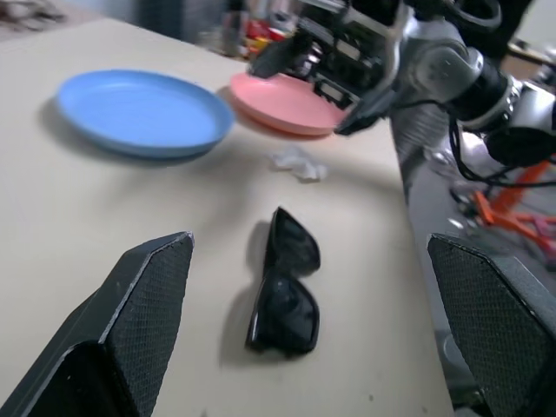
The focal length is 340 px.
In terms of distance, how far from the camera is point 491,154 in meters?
0.40

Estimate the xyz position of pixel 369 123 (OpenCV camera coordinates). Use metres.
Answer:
(0.065, -0.062, 0.246)

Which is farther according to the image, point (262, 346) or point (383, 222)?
point (383, 222)

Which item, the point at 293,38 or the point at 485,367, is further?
the point at 293,38

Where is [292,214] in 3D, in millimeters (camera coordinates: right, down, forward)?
(13, 5, 344)

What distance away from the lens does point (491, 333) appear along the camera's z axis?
0.07 meters

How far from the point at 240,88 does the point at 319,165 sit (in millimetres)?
205

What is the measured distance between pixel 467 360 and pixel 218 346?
166 mm

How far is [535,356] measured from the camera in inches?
2.38

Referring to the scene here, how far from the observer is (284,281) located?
0.24m

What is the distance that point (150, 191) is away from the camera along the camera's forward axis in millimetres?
312

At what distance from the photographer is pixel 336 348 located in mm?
238

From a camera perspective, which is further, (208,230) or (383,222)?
(383,222)

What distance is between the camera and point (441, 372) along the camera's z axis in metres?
0.25

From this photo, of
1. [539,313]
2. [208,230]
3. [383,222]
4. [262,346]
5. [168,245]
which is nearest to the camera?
[539,313]

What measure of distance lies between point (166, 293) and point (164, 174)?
0.903ft

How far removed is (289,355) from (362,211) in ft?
0.66

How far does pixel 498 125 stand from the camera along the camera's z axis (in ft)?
1.20

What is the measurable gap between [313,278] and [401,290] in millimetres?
84

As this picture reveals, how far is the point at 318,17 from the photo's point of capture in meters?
0.28

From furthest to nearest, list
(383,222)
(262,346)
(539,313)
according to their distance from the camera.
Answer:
1. (383,222)
2. (262,346)
3. (539,313)

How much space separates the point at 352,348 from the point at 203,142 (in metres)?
0.27

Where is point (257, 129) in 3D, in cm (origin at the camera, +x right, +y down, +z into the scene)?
(-3.0, -10.8, 46.8)
